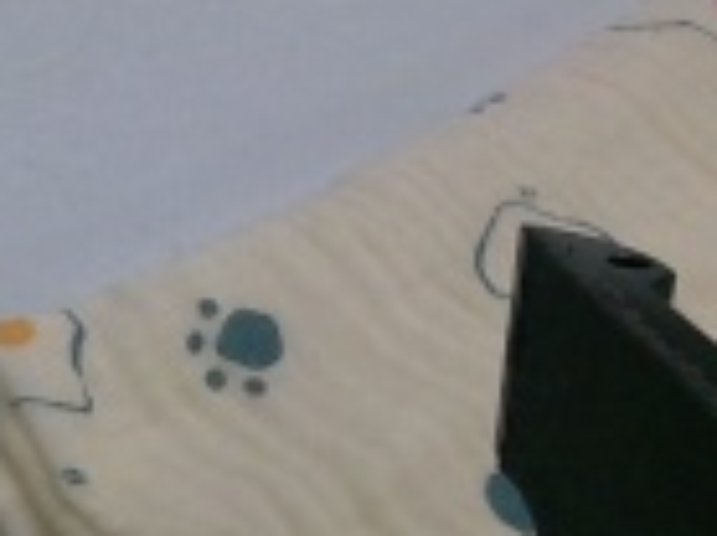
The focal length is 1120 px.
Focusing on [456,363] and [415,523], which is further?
[456,363]

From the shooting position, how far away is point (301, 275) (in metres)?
0.18

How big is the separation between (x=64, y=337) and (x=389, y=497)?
0.05 meters

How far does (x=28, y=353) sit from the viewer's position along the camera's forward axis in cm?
14.9

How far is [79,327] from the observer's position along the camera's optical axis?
0.519 ft

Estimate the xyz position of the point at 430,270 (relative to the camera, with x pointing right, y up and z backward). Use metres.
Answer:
(0.010, 0.000, -0.183)

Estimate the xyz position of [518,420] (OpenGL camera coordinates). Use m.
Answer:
(0.014, -0.014, -0.106)

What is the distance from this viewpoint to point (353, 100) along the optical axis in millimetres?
234

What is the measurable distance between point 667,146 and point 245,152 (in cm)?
7.7

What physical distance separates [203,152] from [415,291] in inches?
2.22

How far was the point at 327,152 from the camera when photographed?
222 millimetres

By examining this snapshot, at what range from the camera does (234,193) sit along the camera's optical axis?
0.21 meters

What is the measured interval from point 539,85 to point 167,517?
0.12m

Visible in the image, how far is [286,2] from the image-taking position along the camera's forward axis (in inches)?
9.70

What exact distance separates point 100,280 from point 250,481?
5.7cm

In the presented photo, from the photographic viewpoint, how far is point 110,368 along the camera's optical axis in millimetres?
155

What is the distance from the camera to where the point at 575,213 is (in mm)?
200

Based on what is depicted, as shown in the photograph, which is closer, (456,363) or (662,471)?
(662,471)

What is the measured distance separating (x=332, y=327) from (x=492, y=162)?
0.162 feet

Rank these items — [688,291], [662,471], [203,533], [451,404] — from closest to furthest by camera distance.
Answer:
[662,471]
[203,533]
[451,404]
[688,291]

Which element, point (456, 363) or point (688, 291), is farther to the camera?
point (688, 291)

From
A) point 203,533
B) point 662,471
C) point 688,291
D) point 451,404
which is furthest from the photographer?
point 688,291

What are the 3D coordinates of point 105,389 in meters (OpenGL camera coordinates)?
(-0.035, -0.017, -0.152)
